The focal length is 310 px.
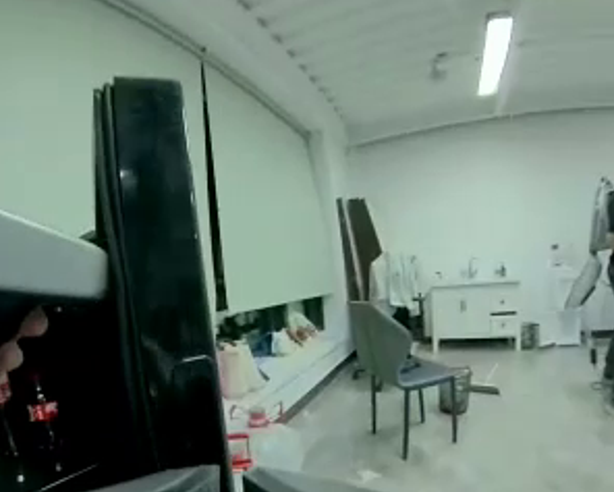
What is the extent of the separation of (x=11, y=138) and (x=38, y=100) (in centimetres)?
21.6

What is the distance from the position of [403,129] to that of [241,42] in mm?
2554

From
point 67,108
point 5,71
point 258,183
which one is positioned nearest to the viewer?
point 5,71

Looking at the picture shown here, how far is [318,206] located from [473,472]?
2.772 meters

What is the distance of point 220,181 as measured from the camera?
6.486 ft

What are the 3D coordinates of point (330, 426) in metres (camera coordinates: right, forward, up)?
(0.195, 1.821, -1.132)

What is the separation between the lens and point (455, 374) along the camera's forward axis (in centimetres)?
154.6

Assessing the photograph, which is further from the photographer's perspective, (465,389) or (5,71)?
(465,389)

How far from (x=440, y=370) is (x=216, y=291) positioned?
4.449 ft

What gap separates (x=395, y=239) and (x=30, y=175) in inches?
154.15

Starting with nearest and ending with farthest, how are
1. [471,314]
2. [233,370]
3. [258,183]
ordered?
[233,370], [258,183], [471,314]

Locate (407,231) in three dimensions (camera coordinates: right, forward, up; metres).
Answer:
(1.282, 4.127, 0.202)

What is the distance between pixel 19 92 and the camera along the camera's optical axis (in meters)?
0.866

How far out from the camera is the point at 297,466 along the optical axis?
0.949m

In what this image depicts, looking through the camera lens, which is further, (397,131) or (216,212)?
(397,131)

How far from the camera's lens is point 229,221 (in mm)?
1990

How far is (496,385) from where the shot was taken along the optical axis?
7.604 feet

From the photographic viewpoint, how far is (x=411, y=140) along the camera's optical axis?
166.01 inches

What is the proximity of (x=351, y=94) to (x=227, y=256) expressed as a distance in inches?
101.77

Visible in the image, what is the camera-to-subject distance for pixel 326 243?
349.6 centimetres

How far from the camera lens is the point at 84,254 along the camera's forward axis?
116 mm

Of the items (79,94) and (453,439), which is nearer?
(79,94)

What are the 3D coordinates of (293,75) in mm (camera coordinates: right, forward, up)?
(-74, 2882, 1583)
